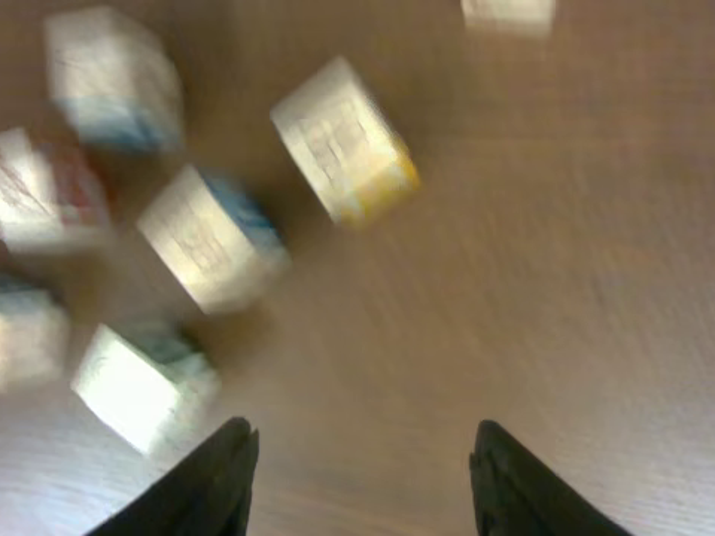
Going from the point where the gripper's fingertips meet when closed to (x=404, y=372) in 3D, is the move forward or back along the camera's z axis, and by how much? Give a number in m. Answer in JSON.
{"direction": "forward", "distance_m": 0.084}

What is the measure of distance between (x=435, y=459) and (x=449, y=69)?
141mm

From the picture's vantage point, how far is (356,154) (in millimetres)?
149

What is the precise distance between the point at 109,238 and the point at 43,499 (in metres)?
0.129

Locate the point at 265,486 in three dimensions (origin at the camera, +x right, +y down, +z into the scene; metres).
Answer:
(-0.037, 0.088, 0.196)

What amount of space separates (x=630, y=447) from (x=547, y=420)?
27mm

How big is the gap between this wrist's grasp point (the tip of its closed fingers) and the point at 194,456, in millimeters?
33

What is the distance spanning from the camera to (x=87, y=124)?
18.9 cm

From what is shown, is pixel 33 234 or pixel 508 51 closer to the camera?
pixel 508 51

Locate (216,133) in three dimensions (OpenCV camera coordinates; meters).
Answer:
(-0.057, -0.054, 0.195)

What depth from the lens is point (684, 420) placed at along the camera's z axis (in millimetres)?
155

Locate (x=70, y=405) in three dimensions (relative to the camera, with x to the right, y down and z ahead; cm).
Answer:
(-13.1, 6.3, 22.0)

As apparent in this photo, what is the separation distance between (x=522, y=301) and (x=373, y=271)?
0.054 m

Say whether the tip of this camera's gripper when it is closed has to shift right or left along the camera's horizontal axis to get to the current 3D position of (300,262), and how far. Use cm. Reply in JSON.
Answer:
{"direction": "left", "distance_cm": 2.3}

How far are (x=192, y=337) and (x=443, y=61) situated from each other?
146mm

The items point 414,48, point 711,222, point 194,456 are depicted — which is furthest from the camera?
point 414,48

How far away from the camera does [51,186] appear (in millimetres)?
187

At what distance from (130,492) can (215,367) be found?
0.240ft

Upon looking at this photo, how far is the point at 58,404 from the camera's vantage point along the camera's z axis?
0.221 meters

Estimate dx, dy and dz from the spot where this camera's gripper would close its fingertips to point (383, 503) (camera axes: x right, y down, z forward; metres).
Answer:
(0.009, 0.055, 0.088)

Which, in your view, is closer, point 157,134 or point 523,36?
point 523,36

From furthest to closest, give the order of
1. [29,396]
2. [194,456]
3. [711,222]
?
[29,396] → [711,222] → [194,456]

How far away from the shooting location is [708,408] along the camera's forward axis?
153mm

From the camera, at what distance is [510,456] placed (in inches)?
2.97

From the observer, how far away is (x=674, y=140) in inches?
6.03

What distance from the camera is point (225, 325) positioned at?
0.197 m
